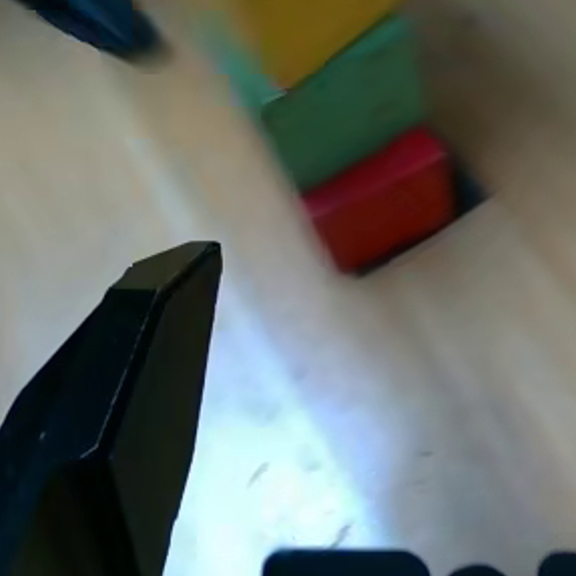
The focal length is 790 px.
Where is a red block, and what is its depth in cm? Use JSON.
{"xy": [392, 199], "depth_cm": 21.9}
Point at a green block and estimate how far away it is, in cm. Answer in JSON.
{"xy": [360, 99], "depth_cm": 19.2}
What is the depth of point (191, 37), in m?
0.30
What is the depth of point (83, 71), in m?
0.30
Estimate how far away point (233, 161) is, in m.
0.27
